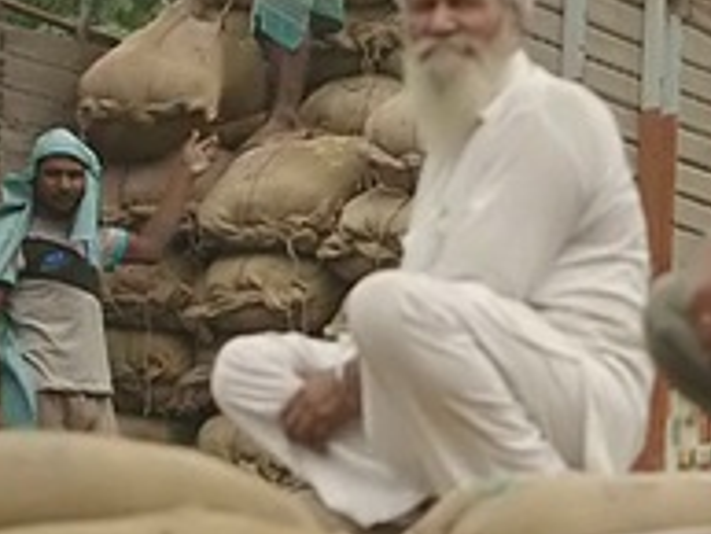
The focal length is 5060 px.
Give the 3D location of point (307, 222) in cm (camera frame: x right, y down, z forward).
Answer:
(-12, -11, 1250)

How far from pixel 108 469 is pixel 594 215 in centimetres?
178

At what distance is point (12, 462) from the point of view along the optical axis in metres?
6.28

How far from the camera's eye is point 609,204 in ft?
26.0

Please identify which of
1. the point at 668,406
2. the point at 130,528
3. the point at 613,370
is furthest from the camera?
the point at 668,406

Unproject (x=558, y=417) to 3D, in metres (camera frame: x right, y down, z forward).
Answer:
(0.31, 0.23, 7.76)

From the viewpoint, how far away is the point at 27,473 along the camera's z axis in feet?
20.6

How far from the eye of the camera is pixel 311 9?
42.5 ft

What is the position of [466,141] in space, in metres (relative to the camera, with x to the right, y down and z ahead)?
(0.17, -0.20, 8.00)

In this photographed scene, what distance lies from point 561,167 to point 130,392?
5.09m

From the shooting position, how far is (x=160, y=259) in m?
12.9

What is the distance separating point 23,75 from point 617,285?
5884 mm

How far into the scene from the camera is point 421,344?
759 cm

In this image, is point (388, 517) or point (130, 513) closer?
point (130, 513)

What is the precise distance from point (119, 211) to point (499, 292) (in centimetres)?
538

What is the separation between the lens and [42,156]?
12636 millimetres

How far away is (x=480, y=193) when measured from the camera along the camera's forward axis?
7.89m

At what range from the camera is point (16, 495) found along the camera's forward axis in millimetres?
6237

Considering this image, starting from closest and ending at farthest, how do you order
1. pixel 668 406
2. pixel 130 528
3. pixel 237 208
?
pixel 130 528 → pixel 668 406 → pixel 237 208

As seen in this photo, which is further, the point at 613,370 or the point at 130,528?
the point at 613,370

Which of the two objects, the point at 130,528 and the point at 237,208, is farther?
the point at 237,208

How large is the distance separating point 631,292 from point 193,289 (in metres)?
4.96

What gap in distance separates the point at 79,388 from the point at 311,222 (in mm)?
704
